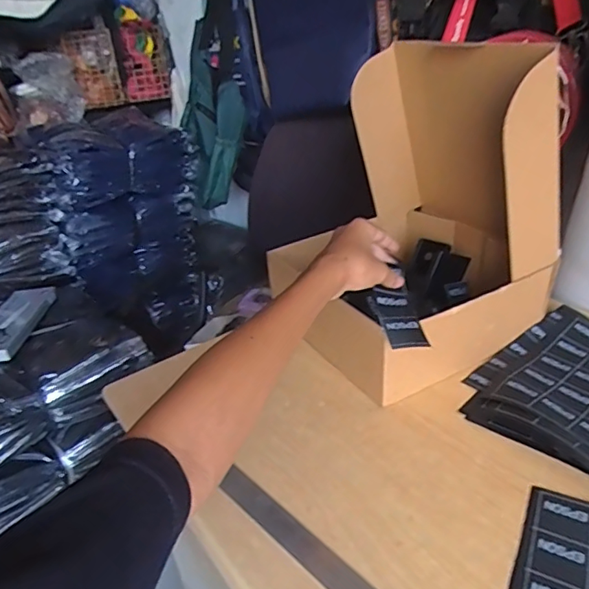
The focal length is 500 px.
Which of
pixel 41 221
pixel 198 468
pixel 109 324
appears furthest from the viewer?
pixel 41 221

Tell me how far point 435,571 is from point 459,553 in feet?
0.085

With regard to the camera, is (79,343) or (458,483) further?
(79,343)

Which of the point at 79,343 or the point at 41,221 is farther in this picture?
the point at 41,221

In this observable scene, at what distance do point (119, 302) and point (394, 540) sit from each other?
3.768ft

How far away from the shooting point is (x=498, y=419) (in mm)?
521

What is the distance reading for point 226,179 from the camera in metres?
1.348

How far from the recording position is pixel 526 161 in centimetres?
51.3

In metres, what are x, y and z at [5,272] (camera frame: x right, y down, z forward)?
(-0.700, -0.052, 1.222)

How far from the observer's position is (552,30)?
0.759 m

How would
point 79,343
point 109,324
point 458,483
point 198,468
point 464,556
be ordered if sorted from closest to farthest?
point 198,468
point 464,556
point 458,483
point 79,343
point 109,324

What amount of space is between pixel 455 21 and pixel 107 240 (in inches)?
38.86

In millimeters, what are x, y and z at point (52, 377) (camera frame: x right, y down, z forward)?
(-453, 156, 945)

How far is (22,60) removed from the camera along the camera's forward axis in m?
1.456

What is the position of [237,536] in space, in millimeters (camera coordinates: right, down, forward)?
(-48, 205, 427)

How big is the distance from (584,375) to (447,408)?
169 mm

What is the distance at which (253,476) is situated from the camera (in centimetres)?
48.2

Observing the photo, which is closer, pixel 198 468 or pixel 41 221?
pixel 198 468

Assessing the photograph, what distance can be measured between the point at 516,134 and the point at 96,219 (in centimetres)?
111.8

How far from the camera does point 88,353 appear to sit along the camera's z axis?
991mm

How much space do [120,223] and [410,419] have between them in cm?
108.8

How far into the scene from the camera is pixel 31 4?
1.242 meters

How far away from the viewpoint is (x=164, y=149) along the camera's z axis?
137.9 cm
